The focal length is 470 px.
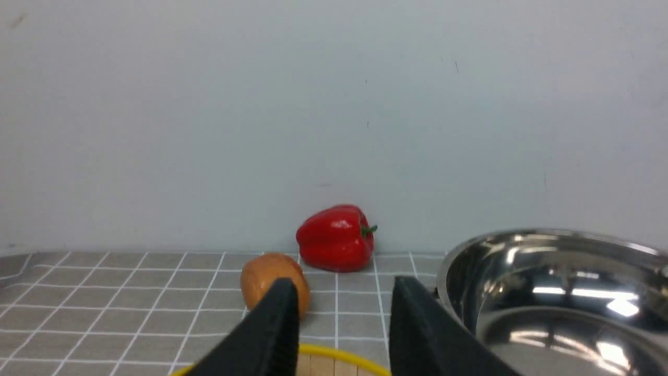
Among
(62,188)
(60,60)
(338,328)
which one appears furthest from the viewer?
(62,188)

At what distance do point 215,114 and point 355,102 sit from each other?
0.531ft

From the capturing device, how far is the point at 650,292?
0.453m

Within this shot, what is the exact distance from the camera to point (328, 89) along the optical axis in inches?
21.10

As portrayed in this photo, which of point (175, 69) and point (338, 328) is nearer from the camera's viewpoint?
point (338, 328)

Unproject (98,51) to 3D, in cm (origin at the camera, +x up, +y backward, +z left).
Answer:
(15.4, -51.3, 25.7)

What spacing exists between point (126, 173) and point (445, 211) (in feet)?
1.306

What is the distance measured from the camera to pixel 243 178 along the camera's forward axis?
57.8cm

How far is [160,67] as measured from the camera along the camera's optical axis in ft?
1.713

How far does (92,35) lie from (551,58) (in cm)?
50.2

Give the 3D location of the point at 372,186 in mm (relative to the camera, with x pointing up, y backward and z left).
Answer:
(9, -587, -45)

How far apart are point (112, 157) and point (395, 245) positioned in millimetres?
367

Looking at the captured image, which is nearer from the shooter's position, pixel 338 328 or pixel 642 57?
pixel 338 328

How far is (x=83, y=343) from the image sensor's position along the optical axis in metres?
0.425

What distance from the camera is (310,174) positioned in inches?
22.77

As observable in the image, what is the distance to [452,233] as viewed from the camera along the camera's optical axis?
2.034 ft

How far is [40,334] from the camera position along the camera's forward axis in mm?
434

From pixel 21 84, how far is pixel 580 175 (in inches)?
26.17

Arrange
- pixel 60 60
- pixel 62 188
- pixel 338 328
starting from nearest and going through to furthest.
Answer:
pixel 338 328 → pixel 60 60 → pixel 62 188

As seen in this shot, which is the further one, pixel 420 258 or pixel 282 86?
pixel 420 258

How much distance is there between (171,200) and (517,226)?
17.48 inches

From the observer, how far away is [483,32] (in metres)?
0.515

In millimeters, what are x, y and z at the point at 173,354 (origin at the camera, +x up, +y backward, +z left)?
(-141, -416, 143)
